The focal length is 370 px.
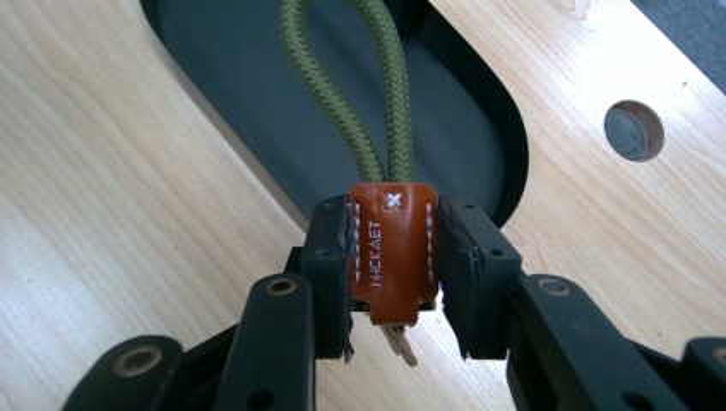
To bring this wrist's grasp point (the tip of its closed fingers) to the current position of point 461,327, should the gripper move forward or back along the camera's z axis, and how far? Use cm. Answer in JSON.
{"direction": "back", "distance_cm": 3.0}

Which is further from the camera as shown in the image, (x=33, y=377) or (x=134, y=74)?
(x=134, y=74)

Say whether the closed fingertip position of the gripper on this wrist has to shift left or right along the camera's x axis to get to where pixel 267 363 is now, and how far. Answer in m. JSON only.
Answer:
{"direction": "left", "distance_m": 0.022}

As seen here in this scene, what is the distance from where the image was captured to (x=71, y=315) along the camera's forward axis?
22.0 centimetres

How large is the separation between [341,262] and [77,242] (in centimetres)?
22.7

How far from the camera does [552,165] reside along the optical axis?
10.54 inches

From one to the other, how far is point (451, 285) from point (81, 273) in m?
0.236

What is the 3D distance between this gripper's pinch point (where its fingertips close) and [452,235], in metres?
0.029

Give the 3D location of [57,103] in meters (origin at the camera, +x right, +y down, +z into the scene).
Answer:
(-0.199, -0.066, 0.240)

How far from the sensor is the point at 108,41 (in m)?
0.251

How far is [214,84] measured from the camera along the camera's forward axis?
0.254 metres

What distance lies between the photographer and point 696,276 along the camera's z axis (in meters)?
0.264

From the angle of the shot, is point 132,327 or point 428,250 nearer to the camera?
point 428,250

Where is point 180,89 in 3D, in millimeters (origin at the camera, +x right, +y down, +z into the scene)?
(-123, -78, 250)

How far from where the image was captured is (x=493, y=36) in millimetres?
281

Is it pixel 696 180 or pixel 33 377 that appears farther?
pixel 696 180

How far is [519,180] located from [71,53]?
0.309 meters

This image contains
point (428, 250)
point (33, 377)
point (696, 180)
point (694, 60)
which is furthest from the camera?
point (694, 60)

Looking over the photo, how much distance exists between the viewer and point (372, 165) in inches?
4.20

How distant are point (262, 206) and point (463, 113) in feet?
0.504

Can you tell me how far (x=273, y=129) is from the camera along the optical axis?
0.826ft

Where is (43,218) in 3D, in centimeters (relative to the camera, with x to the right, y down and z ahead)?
(-19.6, 0.8, 22.8)

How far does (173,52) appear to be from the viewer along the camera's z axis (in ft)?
0.837

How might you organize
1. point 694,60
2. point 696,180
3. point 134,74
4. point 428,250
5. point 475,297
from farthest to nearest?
point 694,60 > point 696,180 > point 134,74 > point 428,250 > point 475,297

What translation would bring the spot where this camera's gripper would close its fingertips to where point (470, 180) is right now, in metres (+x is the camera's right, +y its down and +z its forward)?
(0.066, -0.023, 0.145)

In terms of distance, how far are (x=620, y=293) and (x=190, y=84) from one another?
329mm

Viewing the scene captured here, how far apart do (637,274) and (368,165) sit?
25.3 centimetres
